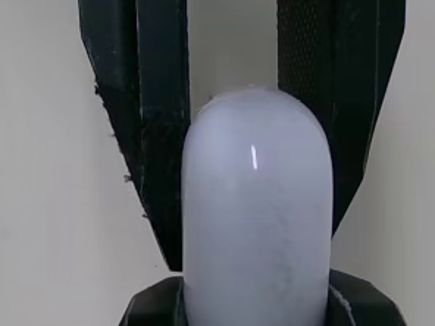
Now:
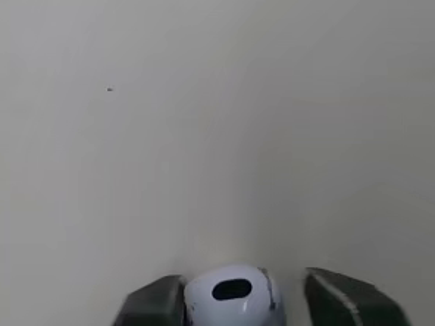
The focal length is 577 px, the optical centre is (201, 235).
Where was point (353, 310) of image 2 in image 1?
on the gripper
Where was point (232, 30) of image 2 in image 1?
out of view
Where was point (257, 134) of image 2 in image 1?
out of view
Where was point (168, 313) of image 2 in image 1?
on the gripper
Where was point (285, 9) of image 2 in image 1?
out of view
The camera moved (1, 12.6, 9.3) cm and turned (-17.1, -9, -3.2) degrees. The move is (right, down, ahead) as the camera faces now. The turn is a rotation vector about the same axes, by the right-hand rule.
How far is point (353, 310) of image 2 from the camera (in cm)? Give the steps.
Same point in image 1: it moves with the camera, so can't triangulate
Estimated depth ≈ 7.6 cm
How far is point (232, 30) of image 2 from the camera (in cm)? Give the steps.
Same point in image 1: out of view, so can't triangulate
Estimated depth ≈ 10.7 cm
